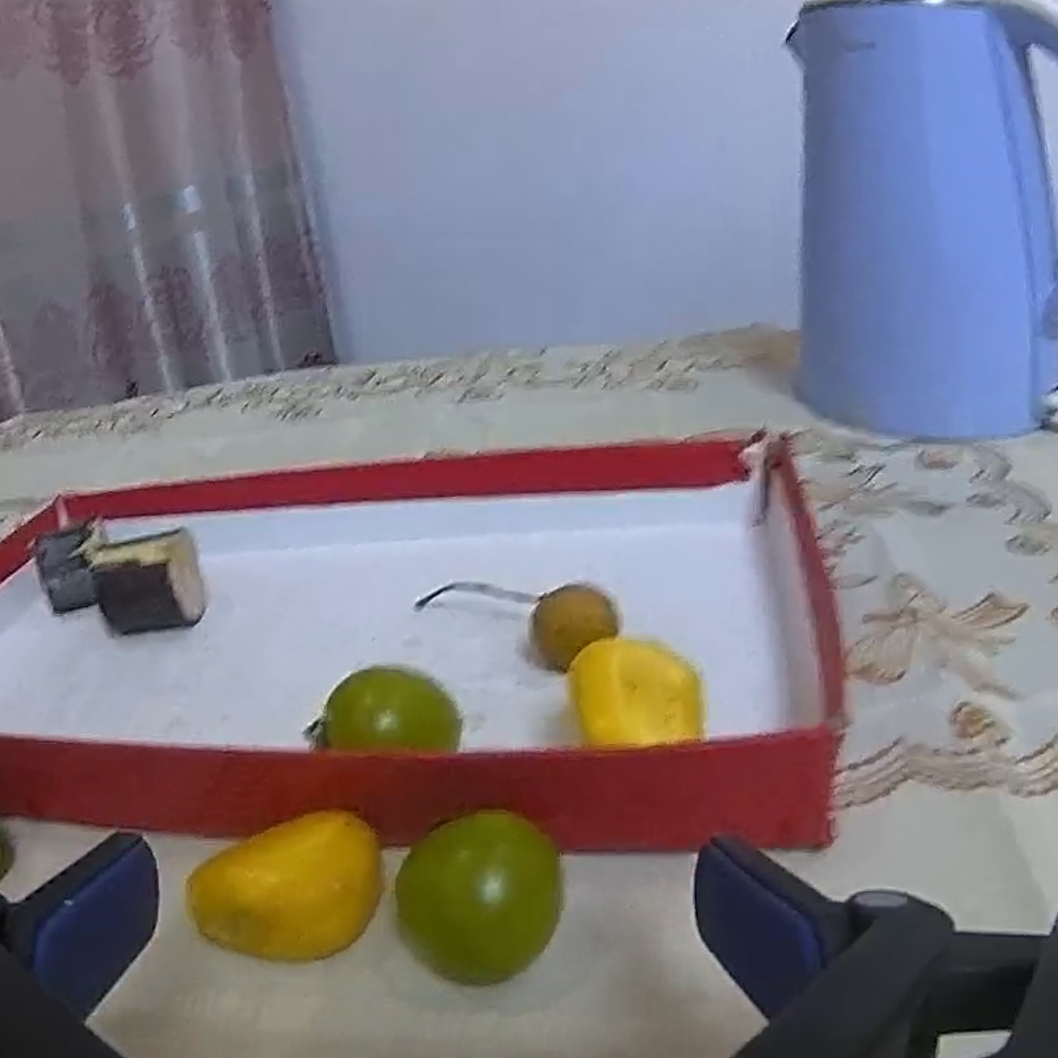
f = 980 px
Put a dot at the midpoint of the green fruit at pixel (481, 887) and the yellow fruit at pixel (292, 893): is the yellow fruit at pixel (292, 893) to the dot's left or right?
left
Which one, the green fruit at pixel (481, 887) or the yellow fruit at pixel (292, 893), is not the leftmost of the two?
the green fruit
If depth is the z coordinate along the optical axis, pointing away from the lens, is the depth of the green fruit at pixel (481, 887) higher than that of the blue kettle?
no
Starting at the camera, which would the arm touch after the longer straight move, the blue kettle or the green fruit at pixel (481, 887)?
the blue kettle
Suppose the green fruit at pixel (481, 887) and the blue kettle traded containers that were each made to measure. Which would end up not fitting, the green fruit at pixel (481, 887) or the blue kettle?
the blue kettle
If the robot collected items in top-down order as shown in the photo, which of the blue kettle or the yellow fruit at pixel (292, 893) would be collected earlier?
the blue kettle
